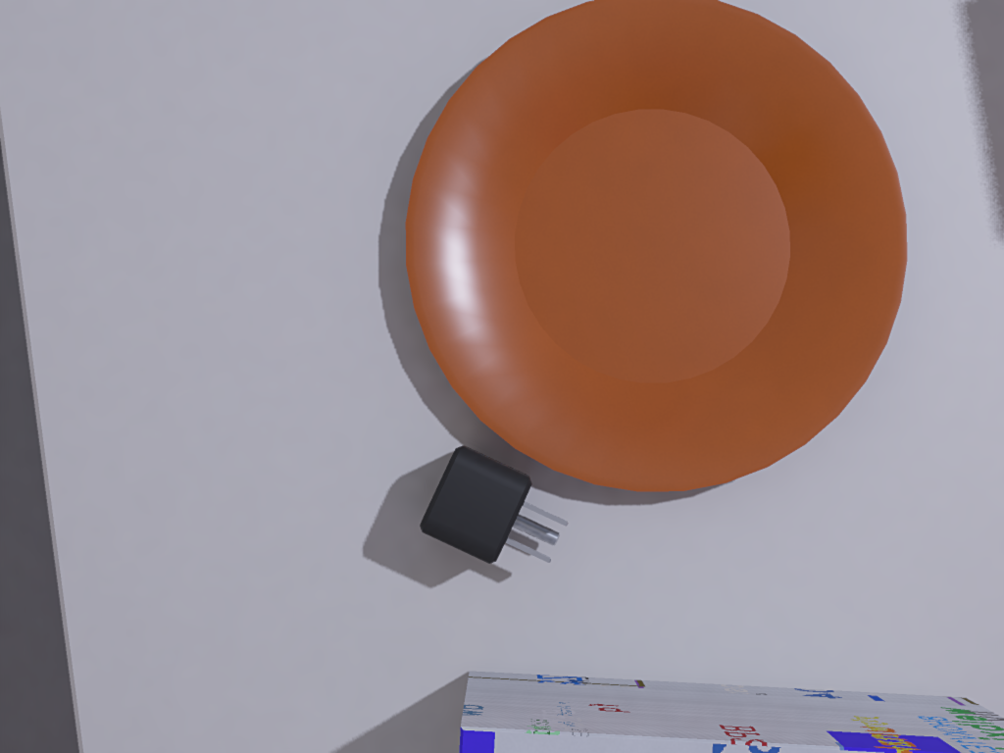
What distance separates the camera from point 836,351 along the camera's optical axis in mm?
469

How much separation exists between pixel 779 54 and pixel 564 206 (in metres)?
0.086

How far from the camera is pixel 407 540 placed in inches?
18.89

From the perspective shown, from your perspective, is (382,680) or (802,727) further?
(382,680)

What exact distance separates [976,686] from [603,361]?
0.537 ft

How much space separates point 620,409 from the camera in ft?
1.551

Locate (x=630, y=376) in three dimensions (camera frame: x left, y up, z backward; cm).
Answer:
(-4.3, 0.0, -47.8)

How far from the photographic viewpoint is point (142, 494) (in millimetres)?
481

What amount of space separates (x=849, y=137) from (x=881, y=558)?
13.9 centimetres

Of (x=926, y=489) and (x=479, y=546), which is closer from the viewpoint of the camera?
(x=479, y=546)

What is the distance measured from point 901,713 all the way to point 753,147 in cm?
18.8

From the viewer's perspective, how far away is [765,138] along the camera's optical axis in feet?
1.571

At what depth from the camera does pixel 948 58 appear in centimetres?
48.7

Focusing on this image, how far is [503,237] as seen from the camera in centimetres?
47.9

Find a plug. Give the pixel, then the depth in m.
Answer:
(483, 508), 0.444 m

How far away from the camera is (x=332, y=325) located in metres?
0.483

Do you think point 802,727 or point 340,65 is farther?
point 340,65

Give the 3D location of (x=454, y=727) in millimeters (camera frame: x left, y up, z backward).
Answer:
(16, -116, -477)
